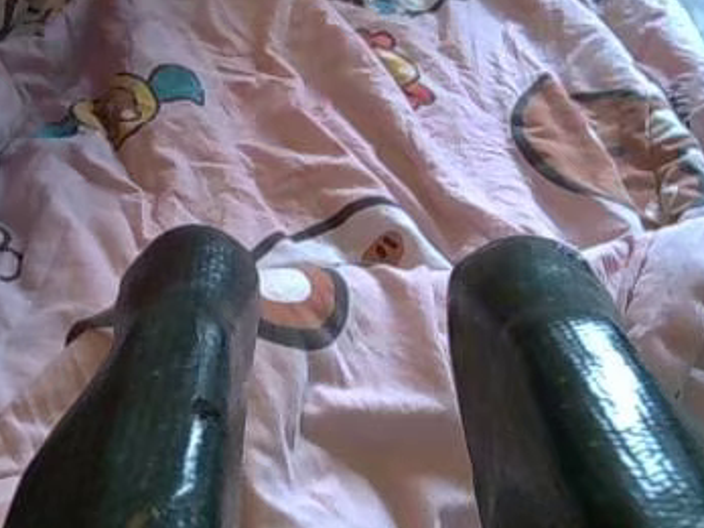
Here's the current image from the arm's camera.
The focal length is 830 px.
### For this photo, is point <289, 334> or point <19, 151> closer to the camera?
point <289, 334>

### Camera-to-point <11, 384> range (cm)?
40

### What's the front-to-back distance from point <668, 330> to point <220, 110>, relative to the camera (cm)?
16

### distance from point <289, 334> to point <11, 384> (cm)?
15

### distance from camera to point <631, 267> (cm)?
49

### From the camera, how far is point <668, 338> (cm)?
46

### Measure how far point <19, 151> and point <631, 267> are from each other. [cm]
41

